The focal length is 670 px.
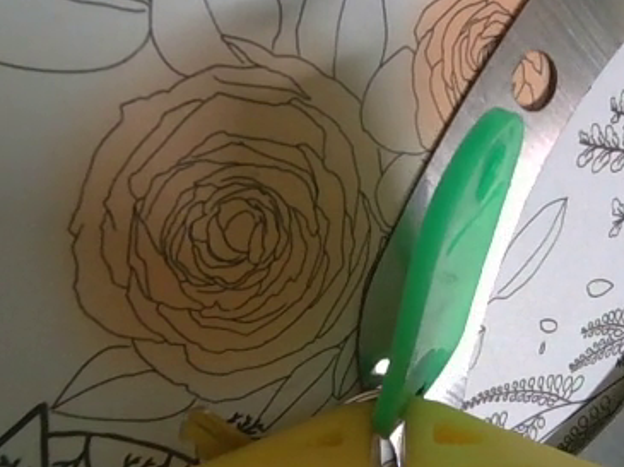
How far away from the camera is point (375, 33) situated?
83 mm

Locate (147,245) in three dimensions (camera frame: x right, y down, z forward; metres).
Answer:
(-0.018, 0.001, 0.077)

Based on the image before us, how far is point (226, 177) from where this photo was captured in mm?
79

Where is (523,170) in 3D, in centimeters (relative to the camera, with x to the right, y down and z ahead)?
(3.3, -1.0, 10.1)

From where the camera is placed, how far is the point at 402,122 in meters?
0.09

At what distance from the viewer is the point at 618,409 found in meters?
0.13

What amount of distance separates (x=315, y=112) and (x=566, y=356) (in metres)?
0.07

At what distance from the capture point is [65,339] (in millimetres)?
76

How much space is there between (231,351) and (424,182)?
0.113ft

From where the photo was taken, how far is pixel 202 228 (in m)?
0.08

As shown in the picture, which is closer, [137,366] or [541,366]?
[137,366]

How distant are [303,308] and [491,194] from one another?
0.03m

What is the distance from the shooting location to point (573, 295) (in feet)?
0.37

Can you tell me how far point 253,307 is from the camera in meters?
0.09

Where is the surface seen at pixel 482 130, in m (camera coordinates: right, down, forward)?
(0.024, -0.014, 0.089)

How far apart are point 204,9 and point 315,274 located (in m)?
0.04

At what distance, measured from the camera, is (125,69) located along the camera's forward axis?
7.1cm

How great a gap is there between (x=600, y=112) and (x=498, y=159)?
0.03 meters

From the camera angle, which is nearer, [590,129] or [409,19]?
[409,19]

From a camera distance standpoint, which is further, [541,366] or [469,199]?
[541,366]
